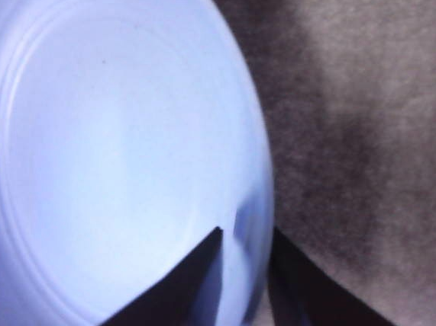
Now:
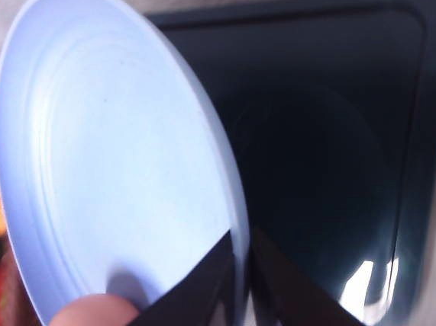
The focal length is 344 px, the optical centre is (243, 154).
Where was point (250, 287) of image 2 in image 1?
on the gripper
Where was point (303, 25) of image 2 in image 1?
out of view
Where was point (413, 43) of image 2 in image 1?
out of view
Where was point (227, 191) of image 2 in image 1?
moved
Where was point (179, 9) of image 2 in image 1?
out of view
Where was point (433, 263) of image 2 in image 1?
out of view
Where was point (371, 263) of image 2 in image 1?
out of view
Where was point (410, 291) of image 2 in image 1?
out of view
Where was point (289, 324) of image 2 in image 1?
on the gripper
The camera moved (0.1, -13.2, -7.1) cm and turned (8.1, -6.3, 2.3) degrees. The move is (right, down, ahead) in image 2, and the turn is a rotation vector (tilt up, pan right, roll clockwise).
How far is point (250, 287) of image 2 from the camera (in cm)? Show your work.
In image 1: it moves with the camera, so can't triangulate
Depth by eye ≈ 10.6 cm
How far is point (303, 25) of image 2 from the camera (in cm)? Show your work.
In image 1: out of view, so can't triangulate
Depth by eye ≈ 18.1 cm
